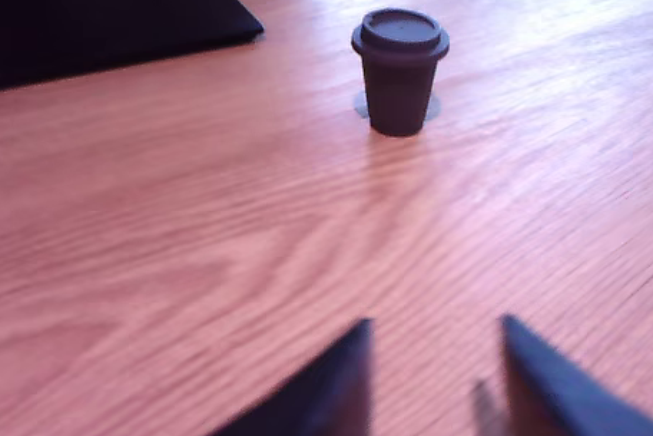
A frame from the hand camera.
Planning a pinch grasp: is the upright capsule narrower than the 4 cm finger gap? yes
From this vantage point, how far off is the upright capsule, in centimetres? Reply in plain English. The depth is 23.5 cm.
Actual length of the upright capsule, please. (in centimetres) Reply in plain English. Probably 4.7 cm.
